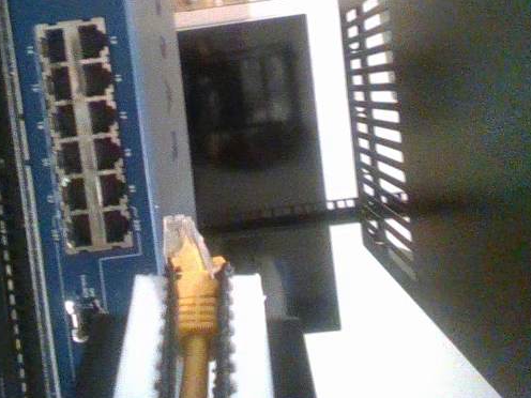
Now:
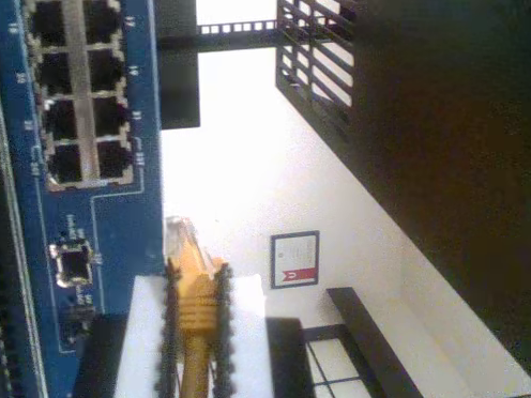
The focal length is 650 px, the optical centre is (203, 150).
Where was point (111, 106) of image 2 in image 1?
[113, 182]
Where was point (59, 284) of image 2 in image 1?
[75, 339]
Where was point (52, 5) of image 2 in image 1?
[68, 108]
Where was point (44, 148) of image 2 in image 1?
[62, 217]
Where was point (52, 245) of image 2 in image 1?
[69, 302]
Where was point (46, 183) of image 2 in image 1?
[64, 247]
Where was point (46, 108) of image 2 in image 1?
[64, 185]
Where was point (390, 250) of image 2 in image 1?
out of view
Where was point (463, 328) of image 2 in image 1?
out of view
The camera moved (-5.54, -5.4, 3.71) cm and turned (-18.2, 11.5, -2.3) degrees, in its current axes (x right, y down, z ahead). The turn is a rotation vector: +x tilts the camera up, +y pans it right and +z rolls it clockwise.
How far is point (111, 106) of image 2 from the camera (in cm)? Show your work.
Match in image 1: (113, 182)
Lens distortion: small
With the camera's turn undone = (113, 182) rotated by (18.2, -11.5, 2.3) degrees = (-30, -40)
Disparity in y = -40 − 106 = -146 px
Pixels from centre = -40 − 150 = -190 px
Depth = (focal length × move down − pixels from centre × move ahead) ÷ disparity = (650 × (-5.4) − (-190) × 3.71) ÷ (-146) = (-3510 − (-704.9)) ÷ (-146) = -2805.1 ÷ (-146) = 19.2 cm
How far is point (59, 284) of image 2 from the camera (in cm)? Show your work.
Match in image 1: (75, 339)
Lens distortion: small
With the camera's turn undone = (75, 339) rotated by (18.2, -11.5, 2.3) degrees = (-64, 124)
Disparity in y = 124 − 284 = -160 px
Pixels from centre = 124 − 150 = -26 px
Depth = (focal length × move down − pixels from centre × move ahead) ÷ disparity = (650 × (-5.4) − (-26) × 3.71) ÷ (-160) = (-3510 − (-96.46)) ÷ (-160) = -3413.54 ÷ (-160) = 21.3 cm
